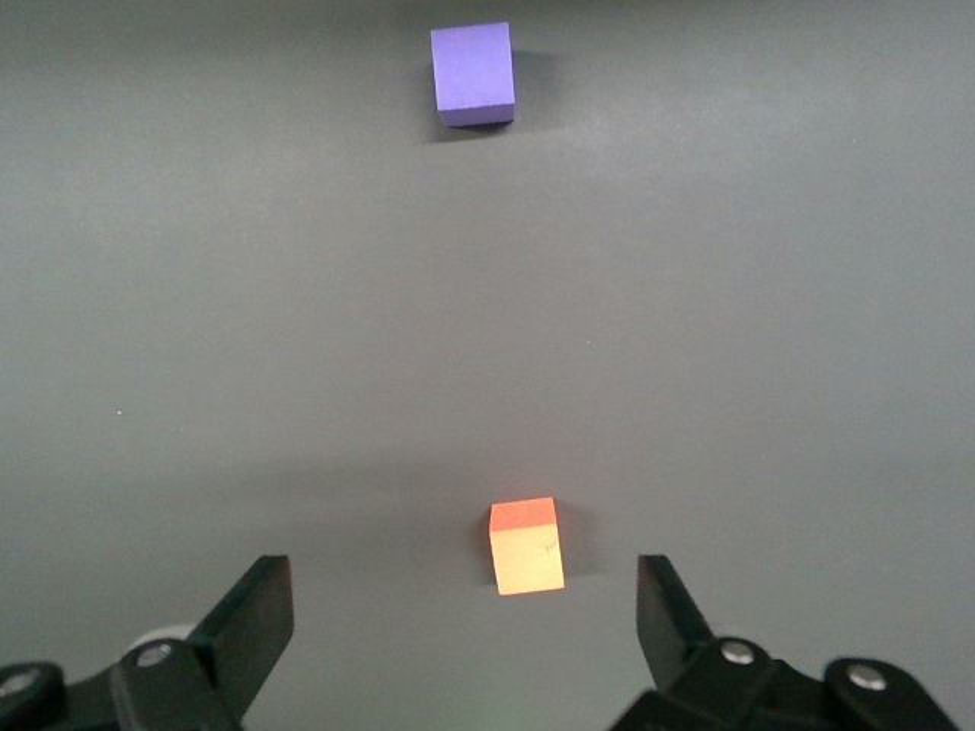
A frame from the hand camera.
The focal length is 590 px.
[INFO] the orange block measured width (centimetres): 6
